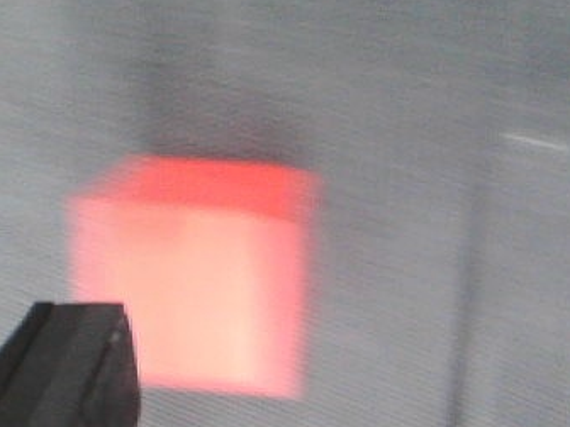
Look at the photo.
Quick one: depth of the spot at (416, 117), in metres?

roughly 0.166 metres

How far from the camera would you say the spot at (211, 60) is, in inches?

roughly 6.6 inches

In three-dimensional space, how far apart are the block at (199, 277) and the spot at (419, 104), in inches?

roughly 2.2 inches

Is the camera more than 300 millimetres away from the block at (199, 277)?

no

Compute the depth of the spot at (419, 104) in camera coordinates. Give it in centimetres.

roughly 16.5 centimetres

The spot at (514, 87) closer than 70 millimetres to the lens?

no

